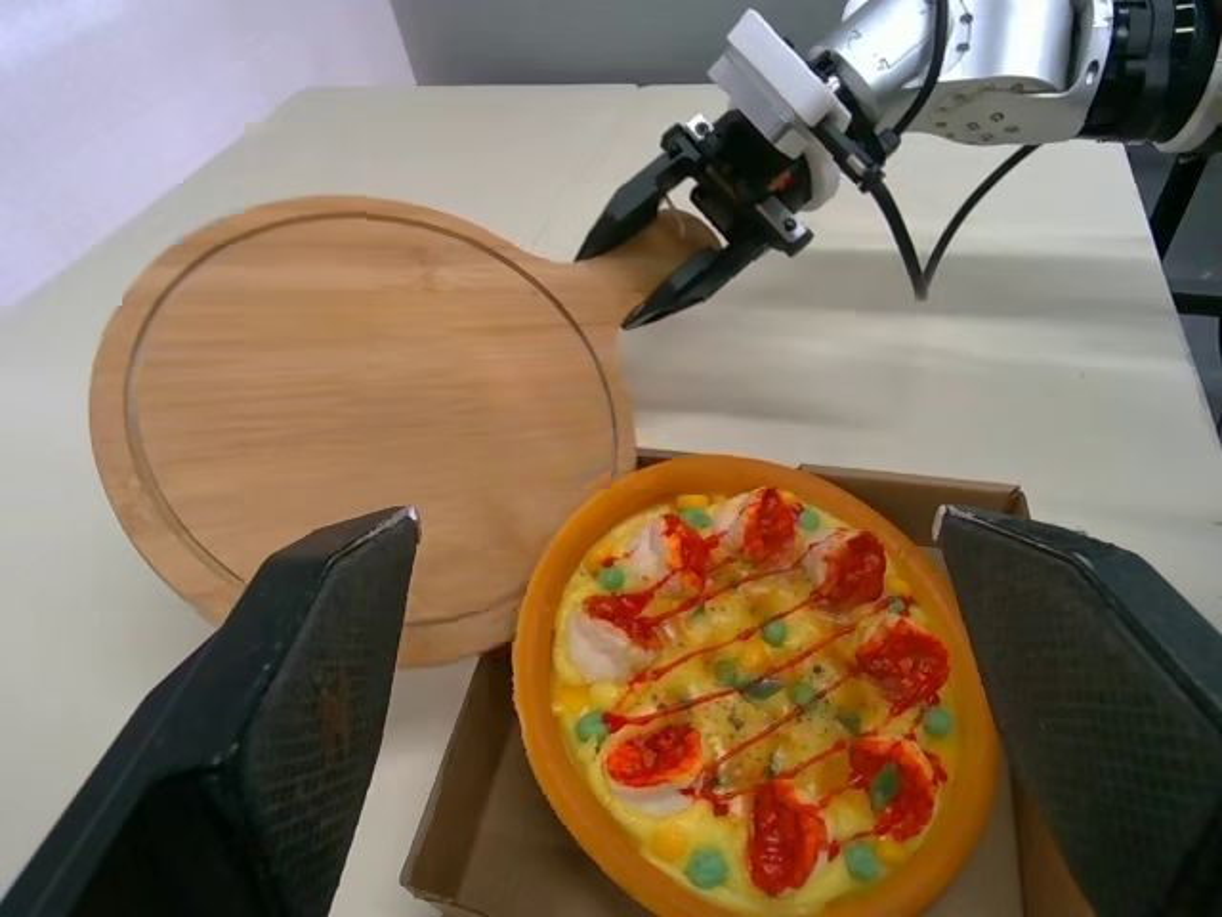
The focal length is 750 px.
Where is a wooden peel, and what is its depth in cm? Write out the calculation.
Location: (325, 362)
Opposite edges: (90, 415), (635, 444)
Apparent size = √((635 - 90)² + (444 - 415)²) = 546 px
Actual size ≈ 19.3 cm
Depth = focal length × actual size / apparent size = 750 × 19.3 / 546 = 26.5 cm
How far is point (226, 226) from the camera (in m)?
0.272
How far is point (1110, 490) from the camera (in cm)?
33.4
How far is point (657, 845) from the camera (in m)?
0.226
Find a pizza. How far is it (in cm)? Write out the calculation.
Location: (753, 679)
Opposite edges: (635, 515), (882, 879)
Apparent size = √((882 - 635)² + (879 - 515)²) = 440 px
Actual size ≈ 14.3 cm
Depth = focal length × actual size / apparent size = 750 × 14.3 / 440 = 24.4 cm
